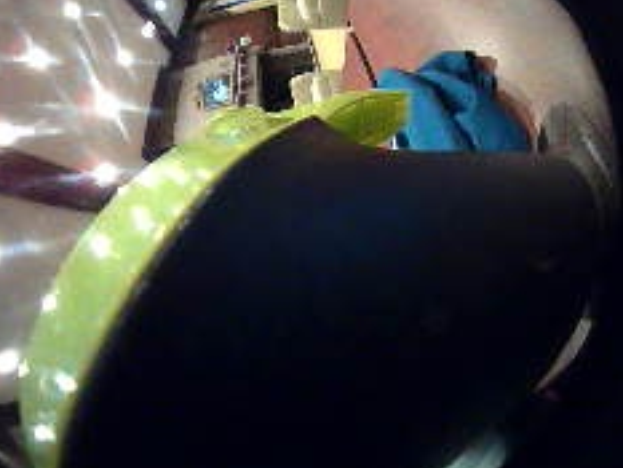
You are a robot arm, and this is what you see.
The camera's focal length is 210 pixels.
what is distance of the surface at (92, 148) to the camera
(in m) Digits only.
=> 2.13
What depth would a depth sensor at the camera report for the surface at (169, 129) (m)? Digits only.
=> 3.43
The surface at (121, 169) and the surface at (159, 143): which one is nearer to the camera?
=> surface at (121, 169)
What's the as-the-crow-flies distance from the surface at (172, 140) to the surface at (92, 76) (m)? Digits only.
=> 2.21
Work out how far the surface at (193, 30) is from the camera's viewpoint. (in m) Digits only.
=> 3.13
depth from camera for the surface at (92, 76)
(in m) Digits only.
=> 1.60
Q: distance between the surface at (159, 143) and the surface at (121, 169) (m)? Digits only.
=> 1.07
